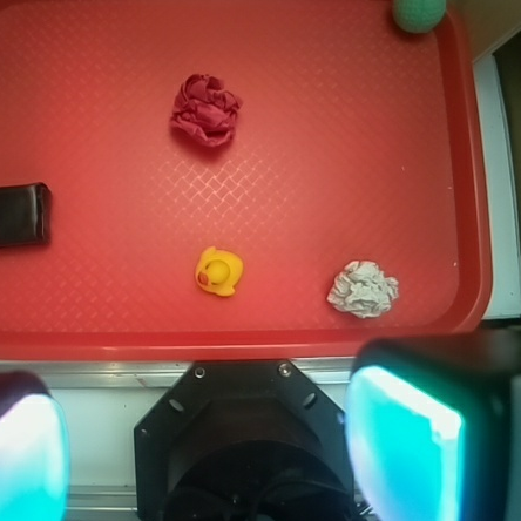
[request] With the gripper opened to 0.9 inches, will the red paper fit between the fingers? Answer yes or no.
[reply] no
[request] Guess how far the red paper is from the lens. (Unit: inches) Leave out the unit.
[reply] 11.0
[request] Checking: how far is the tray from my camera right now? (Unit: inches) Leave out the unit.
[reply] 11.3
